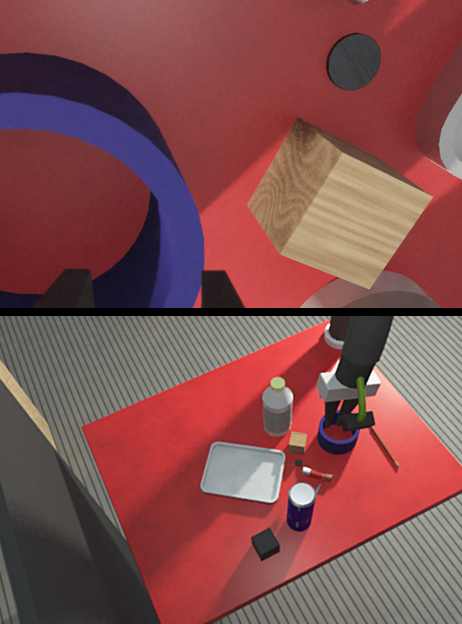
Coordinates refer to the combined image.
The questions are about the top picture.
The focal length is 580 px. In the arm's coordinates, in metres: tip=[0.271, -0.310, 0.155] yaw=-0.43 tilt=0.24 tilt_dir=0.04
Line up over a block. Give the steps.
Block: at (335, 205)
Spot straight below the gripper: (114, 150)
Offset right in the image: about 0.062 m
Offset up in the image: about -0.009 m
Image right, in the arm's axes = (cos(yaw), sin(yaw)) = (cos(-0.43), sin(-0.43)) = (0.909, -0.417)
Image up, in the arm's axes = (-sin(yaw), cos(yaw)) = (0.417, 0.909)
Move = offset right * image right + offset up * image up = 0.062 * (0.909, -0.417) + (-0.009) * (0.417, 0.909) = (0.053, -0.034) m
Target = tip + move = (0.271, -0.310) + (0.053, -0.034) = (0.324, -0.344) m
Length of the move = sqrt(0.053^2 + (-0.034)^2) = 0.063 m
Already lined up (within 0.02 m)? 0.063 >= 0.02, so no
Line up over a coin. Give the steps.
Coin: at (353, 61)
Spot straight below the gripper: (114, 150)
Offset right in the image: about 0.079 m
Offset up in the image: about 0.026 m
Image right, in the arm's axes = (cos(yaw), sin(yaw)) = (cos(-0.43), sin(-0.43)) = (0.909, -0.417)
Image up, in the arm's axes = (-sin(yaw), cos(yaw)) = (0.417, 0.909)
Move = offset right * image right + offset up * image up = 0.079 * (0.909, -0.417) + 0.026 * (0.417, 0.909) = (0.083, -0.009) m
Target = tip + move = (0.271, -0.310) + (0.083, -0.009) = (0.354, -0.319) m
Length of the move = sqrt(0.083^2 + (-0.009)^2) = 0.083 m
Already lined up (within 0.02 m)? 0.083 >= 0.02, so no
